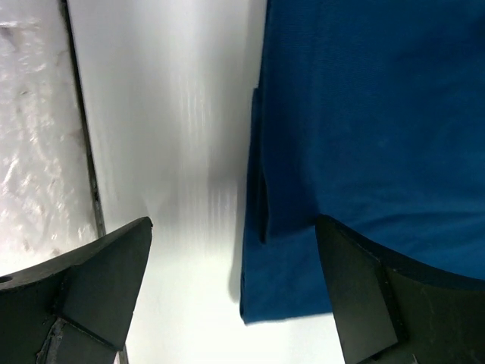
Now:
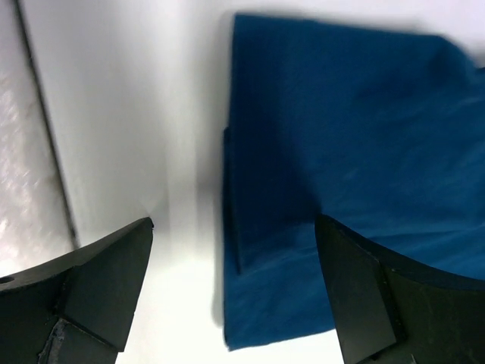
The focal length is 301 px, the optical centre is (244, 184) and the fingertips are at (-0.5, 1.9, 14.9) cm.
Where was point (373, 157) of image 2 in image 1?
[407, 125]
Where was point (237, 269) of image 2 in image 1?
[261, 238]
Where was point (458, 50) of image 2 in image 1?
out of view
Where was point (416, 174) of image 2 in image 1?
[451, 146]
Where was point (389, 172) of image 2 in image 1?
[423, 142]
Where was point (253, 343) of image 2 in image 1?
[270, 316]
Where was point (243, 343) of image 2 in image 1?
[260, 316]
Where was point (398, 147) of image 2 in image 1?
[435, 116]
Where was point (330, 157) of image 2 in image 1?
[362, 123]
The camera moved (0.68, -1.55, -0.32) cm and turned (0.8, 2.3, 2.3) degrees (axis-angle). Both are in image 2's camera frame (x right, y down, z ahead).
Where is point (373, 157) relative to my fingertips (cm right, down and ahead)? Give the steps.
Match in image 1: (407, 125)
Lens distortion: small
Corrected for the turn = (407, 125) rotated by (-0.8, -2.3, -2.3) degrees = (389, 124)
Parallax in y = 124 - 157 = -33 px
Pixels from centre = 124 - 184 = -60 px
Depth = (focal length * move down - pixels from centre * move ahead) / parallax = (301 * (-1.55) - (-60) * (-0.32)) / (-33) = (-466.55 - 19.2) / (-33) = -485.75 / (-33) = 14.7 cm
Right of the camera = (x - centre x) * depth / focal length = (373 - 244) * 14.7 / 301 = 6.3 cm
Down from the camera = (y - centre y) * depth / focal length = (157 - 184) * 14.7 / 301 = -1.3 cm
From the fingertips = (right, down, depth) - fingertips = (6.3, -1.3, 14.7) - (-0.5, 1.9, 14.9) = (6.8, -3.2, -0.2) cm
Is that point where the fingertips would close? no
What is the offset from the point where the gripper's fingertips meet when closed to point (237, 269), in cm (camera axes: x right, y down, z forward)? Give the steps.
Match in image 1: (261, 238)
Lens distortion: small
Corrected for the turn = (261, 238) rotated by (-0.8, -2.3, -2.3) degrees = (251, 242)
Parallax in y = 242 - 269 = -27 px
Pixels from centre = 242 - 184 = 58 px
Depth = (focal length * move down - pixels from centre * move ahead) / parallax = (301 * (-1.55) - 58 * (-0.32)) / (-27) = (-466.55 - (-18.56)) / (-27) = -447.99 / (-27) = 16.6 cm
Right of the camera = (x - centre x) * depth / focal length = (237 - 244) * 16.6 / 301 = -0.4 cm
Down from the camera = (y - centre y) * depth / focal length = (269 - 184) * 16.6 / 301 = 4.7 cm
From the fingertips = (right, down, depth) - fingertips = (-0.4, 4.7, 16.6) - (-0.5, 1.9, 14.9) = (0.1, 2.8, 1.7) cm
Is that point where the fingertips would close? no
